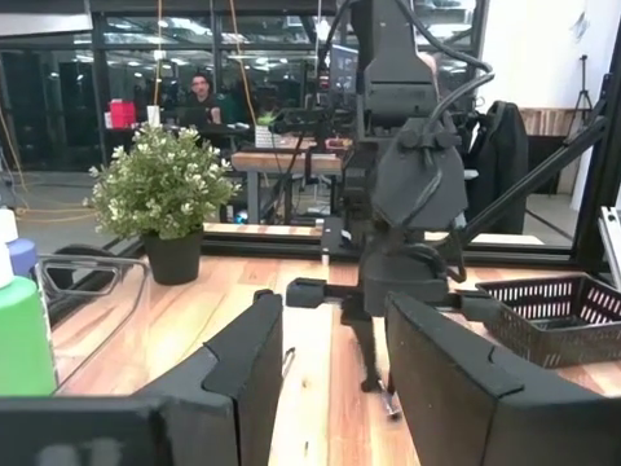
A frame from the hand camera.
Q: What distance separates the surface at [591, 56] from the surface at [472, 302]?
A: 4.40 m
Q: What distance separates the surface at [317, 258] from the surface at [586, 83]?
A: 4.17 m
Q: What distance separates the surface at [4, 196] from the surface at [98, 300]?
A: 4.20 m
Q: Check if the surface at [98, 300] is closer to camera than the surface at [4, 196]. Yes or no?
A: yes
Q: Which is the more faraway one, the surface at [586, 83] or the surface at [317, 258]?
A: the surface at [586, 83]
Q: camera to the surface at [472, 302] distance pls
A: 0.36 m
